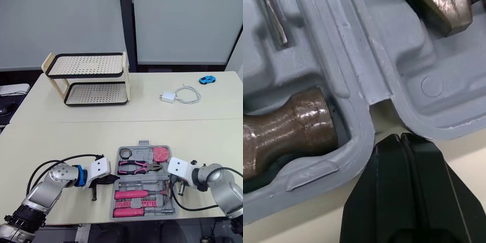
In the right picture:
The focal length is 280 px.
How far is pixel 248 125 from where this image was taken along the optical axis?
0.09 m

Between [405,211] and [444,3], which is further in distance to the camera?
[444,3]

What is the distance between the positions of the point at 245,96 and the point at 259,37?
0.02 meters

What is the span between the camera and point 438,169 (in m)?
0.07

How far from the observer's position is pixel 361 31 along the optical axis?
9.3cm

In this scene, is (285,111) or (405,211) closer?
(405,211)

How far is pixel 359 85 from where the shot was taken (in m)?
0.09

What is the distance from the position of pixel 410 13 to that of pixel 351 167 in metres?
0.06

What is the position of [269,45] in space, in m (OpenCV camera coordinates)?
(-0.032, -0.025, 0.097)

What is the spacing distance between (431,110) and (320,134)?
0.04m

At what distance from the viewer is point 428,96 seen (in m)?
0.10

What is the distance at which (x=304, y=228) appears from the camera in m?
0.10

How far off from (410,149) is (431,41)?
1.76 inches

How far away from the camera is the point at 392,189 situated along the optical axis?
68mm

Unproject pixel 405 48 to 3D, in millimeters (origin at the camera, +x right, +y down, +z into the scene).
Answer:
(14, -25, 95)

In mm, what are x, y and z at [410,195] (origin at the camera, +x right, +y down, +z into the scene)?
(11, 17, 66)

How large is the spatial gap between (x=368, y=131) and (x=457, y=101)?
0.04 metres

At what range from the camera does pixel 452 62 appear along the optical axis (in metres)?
0.11

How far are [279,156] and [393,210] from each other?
4.4 cm

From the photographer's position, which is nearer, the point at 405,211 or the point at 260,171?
the point at 405,211

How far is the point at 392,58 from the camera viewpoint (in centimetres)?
9.4
